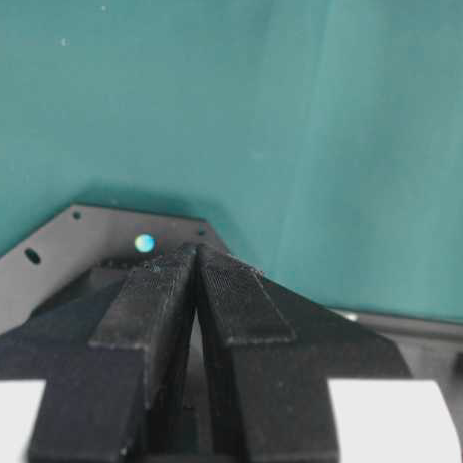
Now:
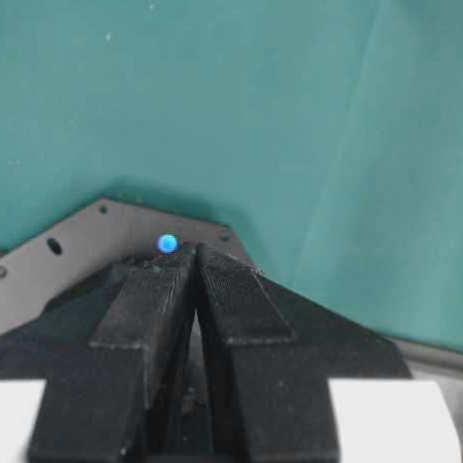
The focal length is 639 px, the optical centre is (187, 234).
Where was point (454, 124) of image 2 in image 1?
[419, 99]
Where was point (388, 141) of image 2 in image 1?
[354, 122]
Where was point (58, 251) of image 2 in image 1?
[37, 261]
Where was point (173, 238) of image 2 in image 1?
[149, 238]
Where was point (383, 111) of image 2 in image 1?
[346, 93]
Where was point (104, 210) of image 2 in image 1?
[78, 216]
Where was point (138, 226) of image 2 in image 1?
[113, 229]
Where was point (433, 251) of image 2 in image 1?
[409, 226]
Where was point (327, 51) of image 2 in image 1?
[285, 38]
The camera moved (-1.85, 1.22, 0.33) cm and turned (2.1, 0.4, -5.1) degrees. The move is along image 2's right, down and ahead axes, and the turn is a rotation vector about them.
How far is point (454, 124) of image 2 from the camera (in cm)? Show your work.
Match in image 1: (419, 99)
Lens distortion: small
Without the rotation = (419, 99) rotated by (-2.1, -0.4, 5.1) degrees = (422, 144)
Shift in x = 422 - 454 = -32 px
Pixels from centre = 422 - 187 = 235 px
Depth = (focal length × move right - pixels from centre × move ahead) / shift = (639 × (-1.85) - 235 × 0.33) / (-32) = (-1182.15 - 77.55) / (-32) = -1259.7 / (-32) = 39.4 cm
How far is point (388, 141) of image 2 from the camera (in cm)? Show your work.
Match in image 1: (354, 122)
Lens distortion: small
Without the rotation = (354, 122) rotated by (-2.1, -0.4, 5.1) degrees = (357, 161)
Shift in x = 357 - 388 = -31 px
Pixels from centre = 357 - 187 = 170 px
Depth = (focal length × move right - pixels from centre × move ahead) / shift = (639 × (-1.85) - 170 × 0.33) / (-31) = (-1182.15 - 56.1) / (-31) = -1238.25 / (-31) = 39.9 cm
